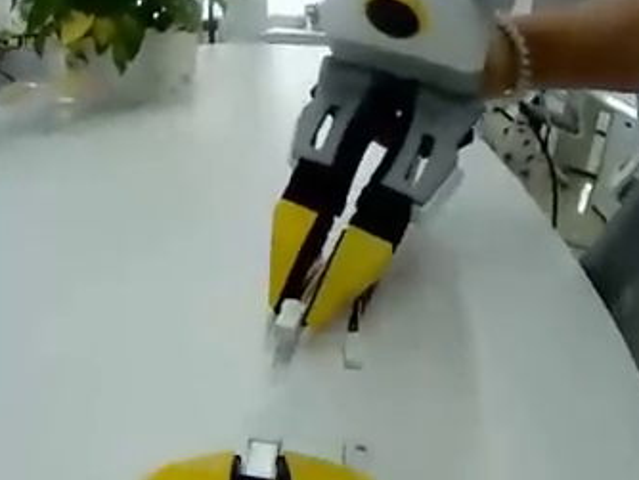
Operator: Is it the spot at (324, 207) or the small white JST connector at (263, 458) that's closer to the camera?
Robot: the small white JST connector at (263, 458)
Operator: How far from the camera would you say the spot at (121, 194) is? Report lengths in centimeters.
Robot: 30.4 cm
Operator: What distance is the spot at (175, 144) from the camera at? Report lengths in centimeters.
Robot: 41.5 cm
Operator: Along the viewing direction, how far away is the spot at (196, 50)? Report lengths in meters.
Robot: 0.600 m
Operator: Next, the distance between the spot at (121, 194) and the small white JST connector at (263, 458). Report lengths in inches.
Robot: 10.3 in
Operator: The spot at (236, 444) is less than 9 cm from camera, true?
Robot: no
